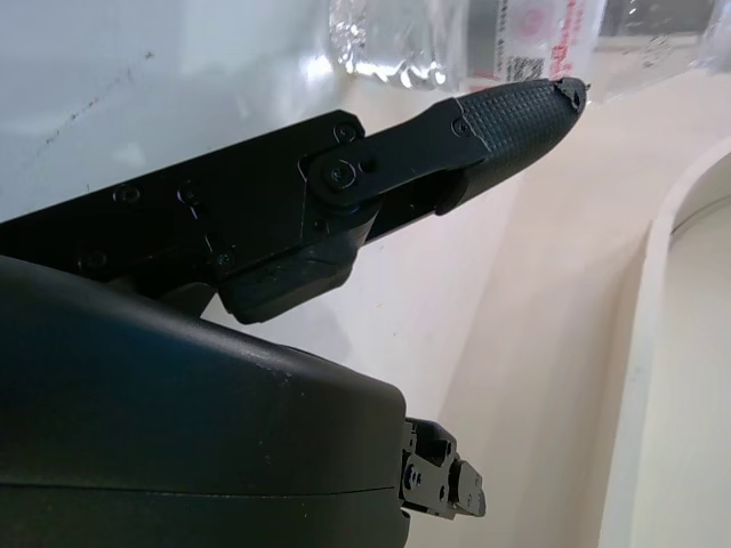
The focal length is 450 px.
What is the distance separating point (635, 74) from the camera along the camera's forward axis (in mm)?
177

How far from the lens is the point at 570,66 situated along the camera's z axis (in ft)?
0.576

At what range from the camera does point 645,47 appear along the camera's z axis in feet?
0.554

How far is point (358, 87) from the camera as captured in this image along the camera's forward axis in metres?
0.207

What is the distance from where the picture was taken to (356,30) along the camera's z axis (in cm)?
18.1

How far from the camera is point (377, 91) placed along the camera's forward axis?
0.221 metres

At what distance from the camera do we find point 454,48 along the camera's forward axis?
0.181 metres

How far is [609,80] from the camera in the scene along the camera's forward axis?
7.06 inches
